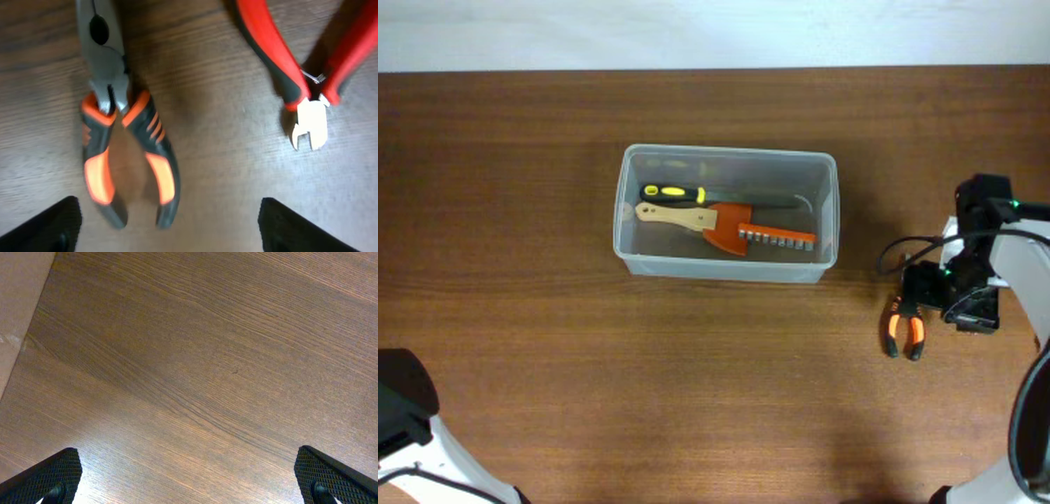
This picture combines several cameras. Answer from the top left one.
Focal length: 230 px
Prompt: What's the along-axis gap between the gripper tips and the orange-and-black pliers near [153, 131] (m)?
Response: around 0.029 meters

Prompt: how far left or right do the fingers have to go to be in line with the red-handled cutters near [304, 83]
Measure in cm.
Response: right: 6.0 centimeters

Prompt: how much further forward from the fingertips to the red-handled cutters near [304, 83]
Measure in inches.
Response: around 1.1 inches

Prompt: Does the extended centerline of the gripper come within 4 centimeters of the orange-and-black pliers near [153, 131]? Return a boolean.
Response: true

